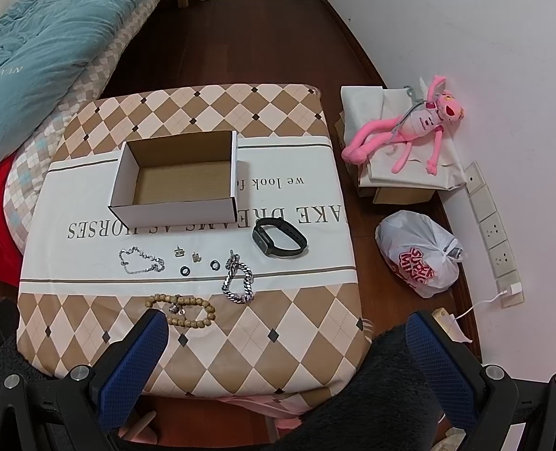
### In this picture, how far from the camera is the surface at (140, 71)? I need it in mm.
roughly 1245mm

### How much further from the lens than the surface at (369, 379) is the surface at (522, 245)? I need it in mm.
roughly 212mm

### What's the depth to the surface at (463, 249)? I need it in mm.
roughly 717mm

